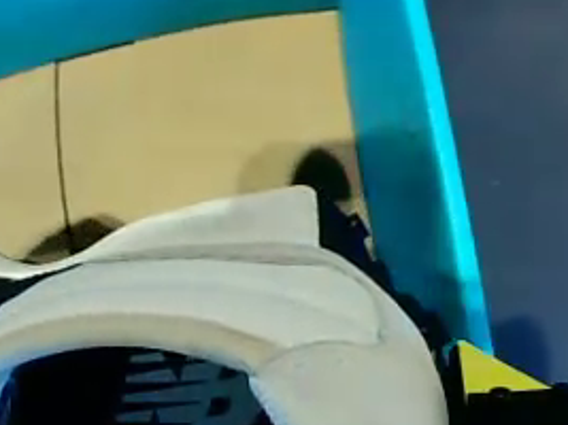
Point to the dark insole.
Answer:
[132,402]

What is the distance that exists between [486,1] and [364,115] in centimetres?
15.9

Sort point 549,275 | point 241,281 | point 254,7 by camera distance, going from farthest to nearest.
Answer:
1. point 549,275
2. point 254,7
3. point 241,281

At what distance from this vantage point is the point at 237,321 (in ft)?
0.253

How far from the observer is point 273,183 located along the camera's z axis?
29.1 cm

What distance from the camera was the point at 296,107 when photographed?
11.47 inches

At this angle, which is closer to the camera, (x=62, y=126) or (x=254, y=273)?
(x=254, y=273)

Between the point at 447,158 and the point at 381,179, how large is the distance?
3.49 inches

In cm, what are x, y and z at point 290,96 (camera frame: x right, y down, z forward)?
(0.2, -7.6, 29.1)

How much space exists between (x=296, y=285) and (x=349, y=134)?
22.1cm

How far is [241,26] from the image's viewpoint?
29.0 centimetres

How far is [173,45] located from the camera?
290 millimetres

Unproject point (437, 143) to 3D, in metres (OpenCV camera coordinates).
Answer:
(0.056, -0.026, 0.156)

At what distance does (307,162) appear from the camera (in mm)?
292

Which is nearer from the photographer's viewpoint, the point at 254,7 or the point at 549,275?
the point at 254,7

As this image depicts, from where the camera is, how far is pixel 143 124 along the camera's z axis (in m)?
0.290

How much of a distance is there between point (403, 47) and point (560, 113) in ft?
0.698

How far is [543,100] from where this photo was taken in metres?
0.299
